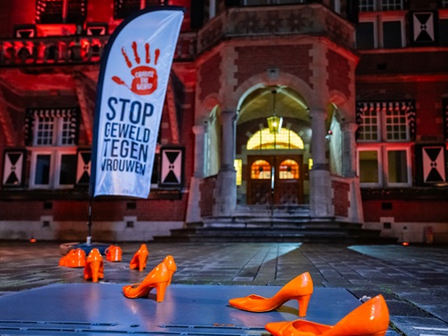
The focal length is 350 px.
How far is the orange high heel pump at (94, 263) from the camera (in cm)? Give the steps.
Edge pixels: (93, 248), (93, 282)
True size ≈ 28.1 cm
Size in the image = 282 - 248 = 34 px
Depth = focal length × true size / size in the image = 350 × 28.1 / 34 = 289.3 cm
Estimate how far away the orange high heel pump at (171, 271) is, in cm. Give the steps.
Edge pixels: (170, 255), (169, 284)
True size ≈ 19.1 cm
Size in the image = √((170 - 169)² + (284 - 255)²) = 29 px
Depth = focal length × true size / size in the image = 350 × 19.1 / 29 = 230.5 cm
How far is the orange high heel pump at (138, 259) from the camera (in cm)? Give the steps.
Edge pixels: (144, 243), (137, 270)
True size ≈ 28.7 cm
Size in the image = √((144 - 137)² + (270 - 243)²) = 28 px
Depth = focal length × true size / size in the image = 350 × 28.7 / 28 = 358.8 cm
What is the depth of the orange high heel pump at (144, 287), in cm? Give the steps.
Edge pixels: (124, 295), (167, 268)
True size ≈ 30.9 cm
Size in the image = √((167 - 124)² + (295 - 268)²) = 51 px
Depth = focal length × true size / size in the image = 350 × 30.9 / 51 = 212.1 cm
